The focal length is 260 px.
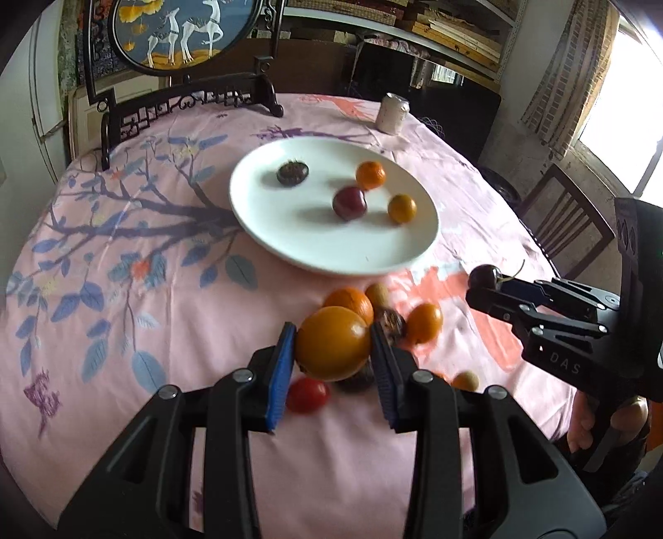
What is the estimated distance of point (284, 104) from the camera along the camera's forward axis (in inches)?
20.97

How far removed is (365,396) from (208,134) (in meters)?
0.464

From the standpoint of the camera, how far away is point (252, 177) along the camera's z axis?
0.294 metres

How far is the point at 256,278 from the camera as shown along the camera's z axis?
23.2 centimetres

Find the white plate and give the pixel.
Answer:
(265, 231)

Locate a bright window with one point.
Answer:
(630, 116)

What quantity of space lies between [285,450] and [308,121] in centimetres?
55.2

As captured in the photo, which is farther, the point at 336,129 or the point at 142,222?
the point at 336,129

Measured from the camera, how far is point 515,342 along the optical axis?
24.1 centimetres

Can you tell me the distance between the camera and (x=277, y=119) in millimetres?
468

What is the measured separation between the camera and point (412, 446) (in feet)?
0.526

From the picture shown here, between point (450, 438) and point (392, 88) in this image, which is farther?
point (392, 88)

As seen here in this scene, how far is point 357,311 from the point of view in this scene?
0.630 feet

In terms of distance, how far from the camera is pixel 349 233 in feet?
0.934

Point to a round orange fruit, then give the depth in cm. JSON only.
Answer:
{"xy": [332, 343], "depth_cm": 10.5}

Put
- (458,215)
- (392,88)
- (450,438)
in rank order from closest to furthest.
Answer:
(450,438)
(458,215)
(392,88)

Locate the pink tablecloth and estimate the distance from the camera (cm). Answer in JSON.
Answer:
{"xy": [124, 314], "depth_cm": 17.4}

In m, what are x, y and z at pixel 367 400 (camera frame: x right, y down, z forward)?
(0.029, 0.110, 0.182)

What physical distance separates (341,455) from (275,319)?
12.6cm

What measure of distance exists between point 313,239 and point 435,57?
59.69 inches

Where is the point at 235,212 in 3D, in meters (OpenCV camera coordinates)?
(-0.093, -0.049, 0.229)
